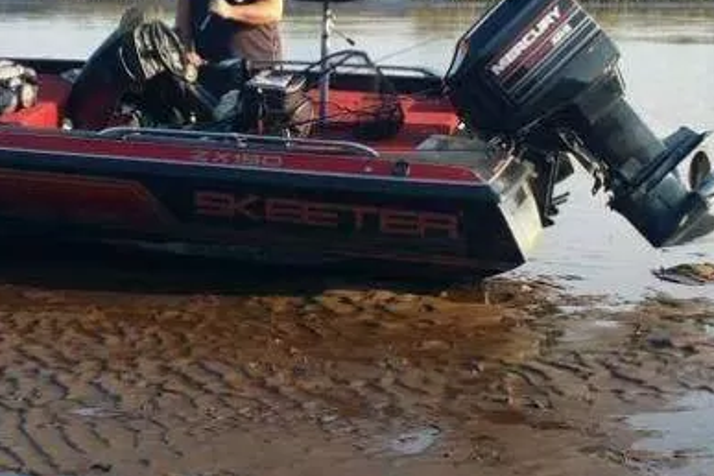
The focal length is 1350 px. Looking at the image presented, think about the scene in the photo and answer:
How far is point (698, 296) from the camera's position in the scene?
23.5 feet

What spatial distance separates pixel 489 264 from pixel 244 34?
2077 mm

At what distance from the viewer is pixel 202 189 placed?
22.7ft

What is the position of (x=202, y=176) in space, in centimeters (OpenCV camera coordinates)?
(-79, -31, 687)

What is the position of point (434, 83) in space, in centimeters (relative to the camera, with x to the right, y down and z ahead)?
(46, -92, 810)

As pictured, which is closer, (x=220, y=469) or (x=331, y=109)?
(x=220, y=469)

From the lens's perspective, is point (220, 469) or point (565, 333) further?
point (565, 333)

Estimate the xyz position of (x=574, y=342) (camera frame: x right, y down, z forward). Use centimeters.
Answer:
(99, 47, 637)

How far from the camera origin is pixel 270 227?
7005mm

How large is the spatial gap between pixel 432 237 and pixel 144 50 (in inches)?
77.2

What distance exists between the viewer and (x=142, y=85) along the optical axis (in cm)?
748

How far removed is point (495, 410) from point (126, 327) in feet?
6.44

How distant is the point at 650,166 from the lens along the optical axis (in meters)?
6.61

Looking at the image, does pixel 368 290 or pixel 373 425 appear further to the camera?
pixel 368 290

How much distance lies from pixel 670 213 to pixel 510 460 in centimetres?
215

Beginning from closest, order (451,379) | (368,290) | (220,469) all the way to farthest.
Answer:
(220,469)
(451,379)
(368,290)

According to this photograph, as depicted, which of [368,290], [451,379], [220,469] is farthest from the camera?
[368,290]

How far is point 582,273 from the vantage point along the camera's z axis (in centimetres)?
768

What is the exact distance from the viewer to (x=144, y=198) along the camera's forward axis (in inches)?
277

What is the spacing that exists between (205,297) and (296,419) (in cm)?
183

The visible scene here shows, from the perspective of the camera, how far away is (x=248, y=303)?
6952mm

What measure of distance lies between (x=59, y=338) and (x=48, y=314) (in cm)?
42

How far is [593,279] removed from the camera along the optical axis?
24.8ft
